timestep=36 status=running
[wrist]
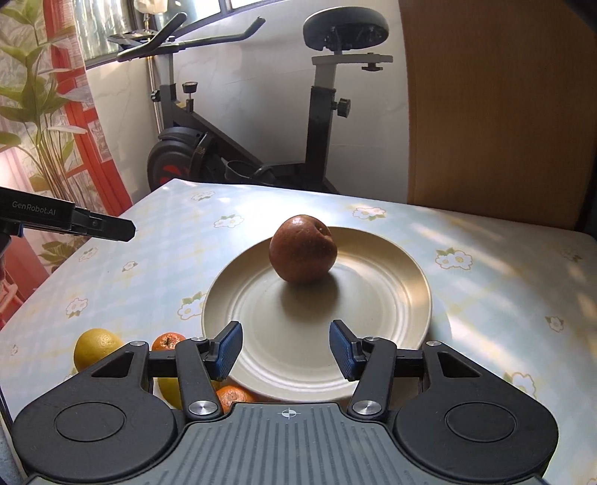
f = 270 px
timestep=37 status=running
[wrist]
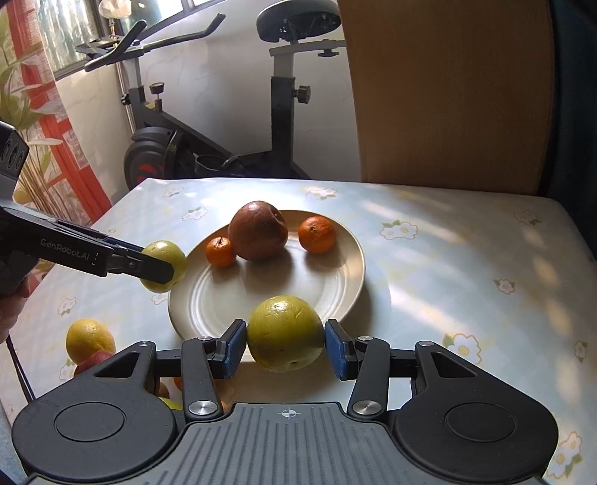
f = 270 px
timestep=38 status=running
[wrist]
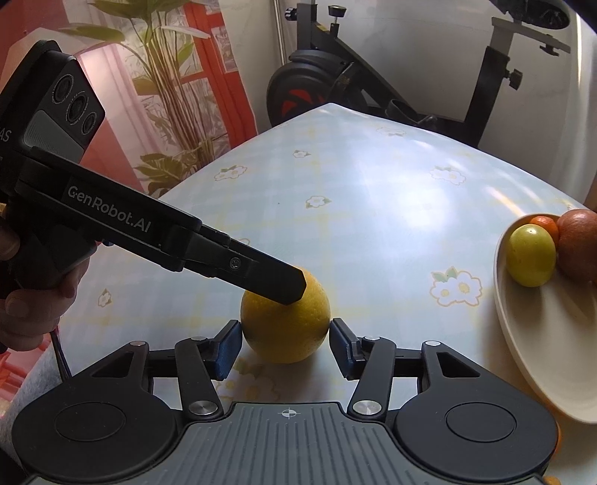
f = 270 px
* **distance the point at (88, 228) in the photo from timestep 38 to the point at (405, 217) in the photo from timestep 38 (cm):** 25
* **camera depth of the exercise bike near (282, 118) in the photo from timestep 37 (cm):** 71
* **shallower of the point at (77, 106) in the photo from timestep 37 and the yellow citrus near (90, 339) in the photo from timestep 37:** yellow citrus near (90, 339) in the photo from timestep 37
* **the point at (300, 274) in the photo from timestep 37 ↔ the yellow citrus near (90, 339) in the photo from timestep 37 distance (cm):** 22
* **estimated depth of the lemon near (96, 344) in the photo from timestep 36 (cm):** 19
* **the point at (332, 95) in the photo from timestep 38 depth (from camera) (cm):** 74
